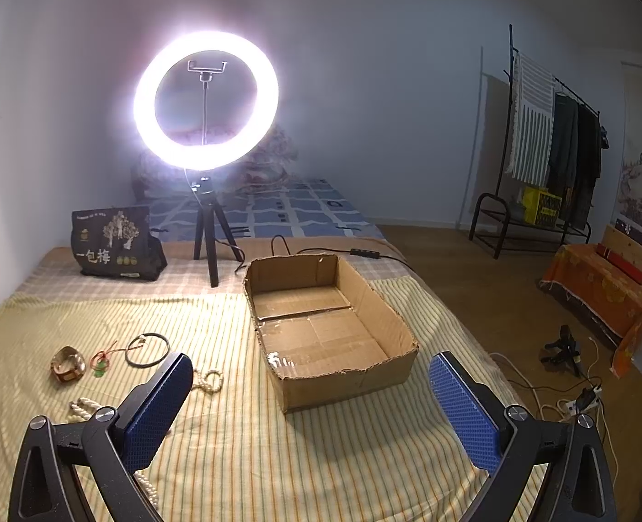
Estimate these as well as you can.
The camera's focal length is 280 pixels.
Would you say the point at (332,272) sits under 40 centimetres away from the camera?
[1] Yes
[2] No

2

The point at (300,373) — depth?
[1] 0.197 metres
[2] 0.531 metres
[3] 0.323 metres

3

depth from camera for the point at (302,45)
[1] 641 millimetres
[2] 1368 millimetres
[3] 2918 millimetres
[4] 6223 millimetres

2

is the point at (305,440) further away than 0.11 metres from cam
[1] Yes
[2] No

1

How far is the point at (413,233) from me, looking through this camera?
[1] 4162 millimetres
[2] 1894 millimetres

2

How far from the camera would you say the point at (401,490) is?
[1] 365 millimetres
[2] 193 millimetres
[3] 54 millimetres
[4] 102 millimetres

2

